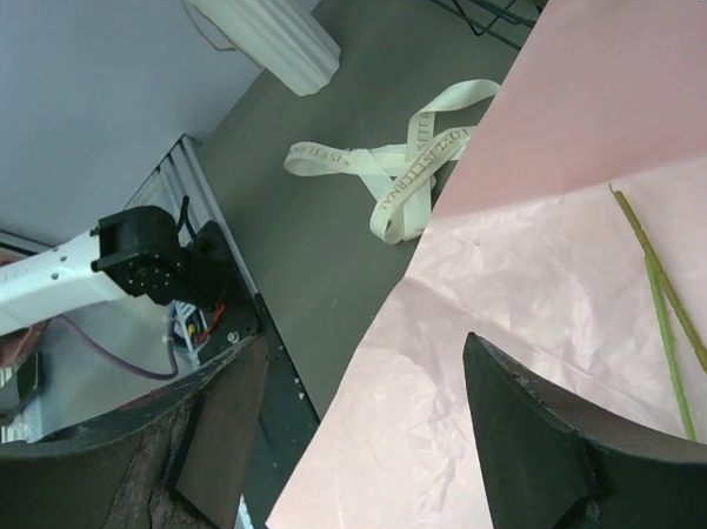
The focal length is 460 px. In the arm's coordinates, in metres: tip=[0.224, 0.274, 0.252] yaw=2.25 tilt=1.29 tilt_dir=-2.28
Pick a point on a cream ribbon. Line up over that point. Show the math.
Cream ribbon: pixel (401, 215)
Spot straight below the gripper: (536, 410)
Gap right in the image ≈ -0.095 m
Gap up in the image ≈ 0.177 m
Image right, in the arm's axes = (cos(yaw), sin(yaw)) = (cos(2.25), sin(2.25)) = (-0.628, 0.778)
Image up, in the arm's axes = (-sin(yaw), cos(yaw)) = (-0.778, -0.628)
Move = gap right * image right + gap up * image up = -0.095 * (-0.628, 0.778) + 0.177 * (-0.778, -0.628) = (-0.078, -0.185) m
Target = tip + move = (0.224, 0.274) + (-0.078, -0.185) = (0.146, 0.089) m
Length of the move = sqrt((-0.078)^2 + (-0.185)^2) = 0.201 m
Lined up before the move (within 0.02 m)? 0.201 >= 0.02, so no
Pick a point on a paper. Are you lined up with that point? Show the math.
Paper: pixel (626, 92)
Spot straight below the gripper: (536, 410)
Gap right in the image ≈ 0.096 m
Gap up in the image ≈ 0.172 m
Image right, in the arm's axes = (cos(yaw), sin(yaw)) = (cos(2.25), sin(2.25)) = (-0.628, 0.778)
Image up, in the arm's axes = (-sin(yaw), cos(yaw)) = (-0.778, -0.628)
Move = gap right * image right + gap up * image up = 0.096 * (-0.628, 0.778) + 0.172 * (-0.778, -0.628) = (-0.194, -0.033) m
Target = tip + move = (0.224, 0.274) + (-0.194, -0.033) = (0.030, 0.241) m
Length of the move = sqrt((-0.194)^2 + (-0.033)^2) = 0.197 m
Lined up (within 0.02 m)? 0.197 >= 0.02, so no
